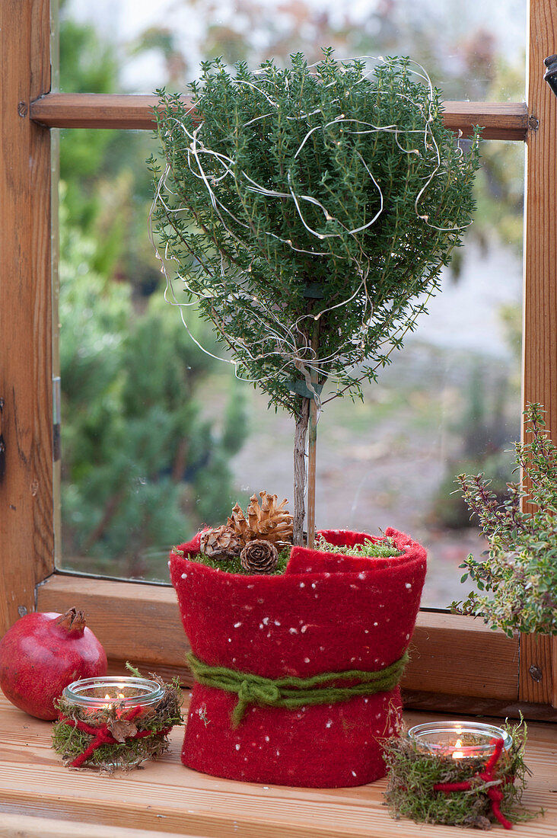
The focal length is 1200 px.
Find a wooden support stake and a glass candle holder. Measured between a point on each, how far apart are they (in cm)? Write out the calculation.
Wooden support stake: at (313, 446), depth ≈ 98.4 cm
Glass candle holder: at (458, 739), depth ≈ 92.9 cm
Difference across the image ≈ 25.1 cm
Depth difference = 98.4 - 92.9 = 5.5 cm
Straight-line distance = √(difference across the image² + depth difference²) = √(25.1² + 5.5²) = 25.7 cm
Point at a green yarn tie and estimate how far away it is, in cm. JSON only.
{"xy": [295, 686], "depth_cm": 91.2}
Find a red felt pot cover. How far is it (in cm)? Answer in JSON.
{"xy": [298, 647], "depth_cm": 90.5}
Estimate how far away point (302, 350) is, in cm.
95.8
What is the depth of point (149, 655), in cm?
115.6
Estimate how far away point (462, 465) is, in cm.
120.8
